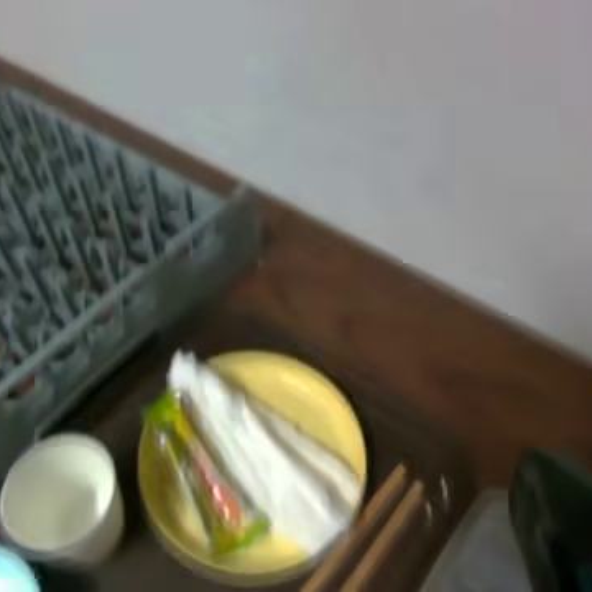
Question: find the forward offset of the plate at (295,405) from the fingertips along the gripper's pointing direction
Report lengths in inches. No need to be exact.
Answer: 13 inches.

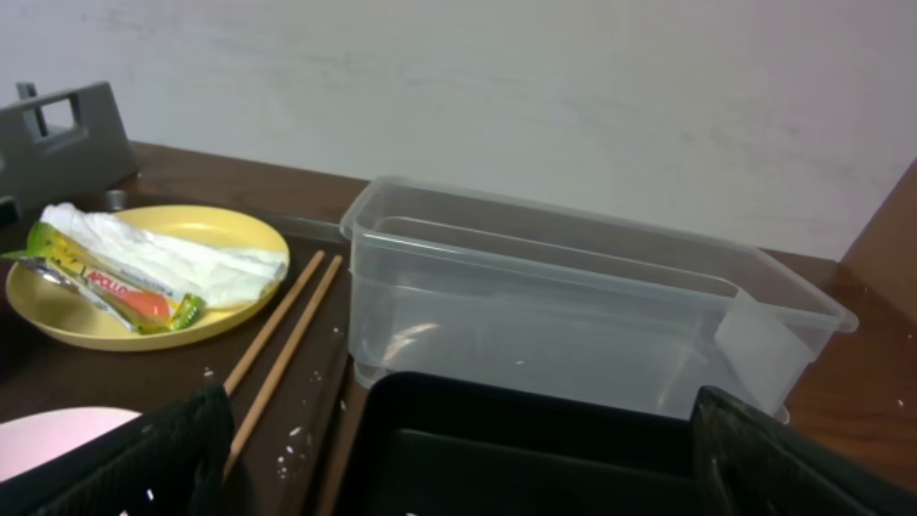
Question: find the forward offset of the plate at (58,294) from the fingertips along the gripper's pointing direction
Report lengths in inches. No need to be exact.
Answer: 9 inches.

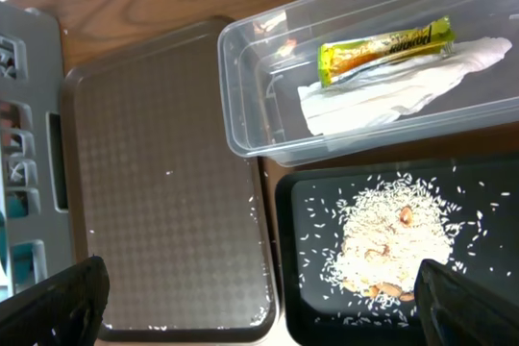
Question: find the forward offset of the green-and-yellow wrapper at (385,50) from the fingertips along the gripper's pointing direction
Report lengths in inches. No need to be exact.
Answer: 11 inches.

